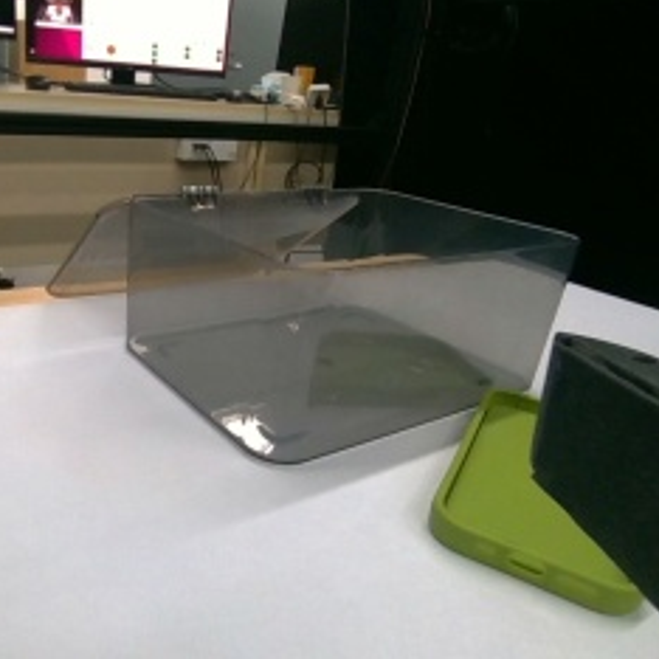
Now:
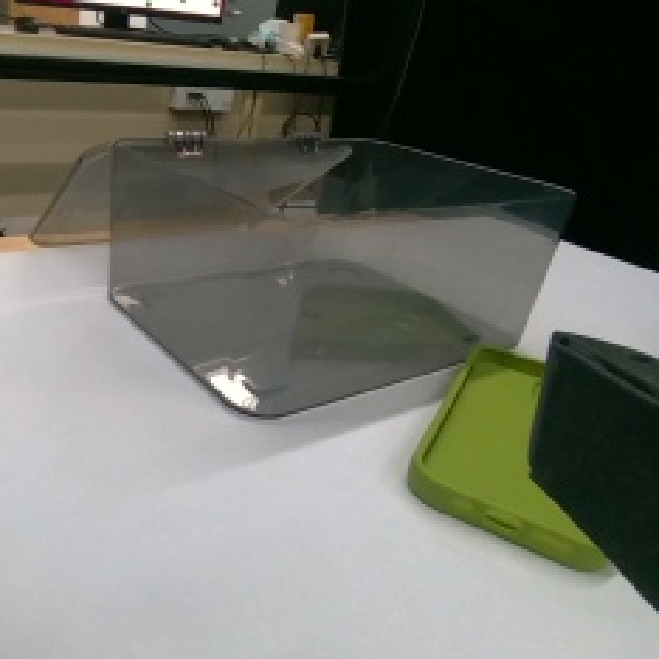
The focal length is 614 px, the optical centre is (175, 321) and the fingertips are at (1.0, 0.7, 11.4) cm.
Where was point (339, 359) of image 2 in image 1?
[355, 404]
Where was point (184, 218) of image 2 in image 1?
[200, 269]
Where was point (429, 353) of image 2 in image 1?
[443, 397]
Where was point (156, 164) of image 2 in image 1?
[170, 218]
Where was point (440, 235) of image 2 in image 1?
[450, 280]
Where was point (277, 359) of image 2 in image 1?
[294, 405]
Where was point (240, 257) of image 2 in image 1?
[255, 305]
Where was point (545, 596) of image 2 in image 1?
[574, 641]
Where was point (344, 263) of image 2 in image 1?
[357, 309]
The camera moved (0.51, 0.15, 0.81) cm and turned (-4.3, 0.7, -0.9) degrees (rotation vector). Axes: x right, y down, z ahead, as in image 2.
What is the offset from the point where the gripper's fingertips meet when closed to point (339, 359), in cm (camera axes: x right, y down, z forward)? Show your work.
Match in image 1: (355, 404)
Lens distortion: small
Corrected for the turn = (355, 404) rotated by (4.3, -0.7, 0.9) degrees = (345, 360)
Disparity in x = 345 - 339 = 6 px, too small to triangulate
Depth by eye ≈ 29.3 cm
Right of the camera = (x - centre x) · depth / focal length = (339 - 175) · 29.3 / 614 = 7.8 cm
Down from the camera = (y - centre y) · depth / focal length = (359 - 321) · 29.3 / 614 = 1.8 cm
From the fingertips = (right, down, depth) - fingertips = (7.8, 1.8, 29.3) - (1.0, 0.7, 11.4) = (6.8, 1.1, 17.9) cm
Would the fingertips close on that exact spot? no
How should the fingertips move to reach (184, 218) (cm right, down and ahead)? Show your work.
Match in image 1: (200, 269)
Lens distortion: small
Corrected for the turn = (200, 269) rotated by (4.3, -0.7, 0.9) degrees = (194, 223)
Disparity in x = 194 - 184 = 10 px
Pixels from centre = 194 - 175 = 19 px
Depth = (focal length · move right - pixels from centre · move ahead) / disparity = (614 · 0.51 - 19 · 0.81) / 10 = (313.14 - 15.39) / 10 = 297.75 / 10 = 29.8 cm
Right of the camera = (x - centre x) · depth / focal length = (184 - 175) · 29.8 / 614 = 0.4 cm
Down from the camera = (y - centre y) · depth / focal length = (218 - 321) · 29.8 / 614 = -5.0 cm
From the fingertips = (right, down, depth) - fingertips = (0.4, -5.0, 29.8) - (1.0, 0.7, 11.4) = (-0.6, -5.7, 18.4) cm
Would the fingertips close on that exact spot? no
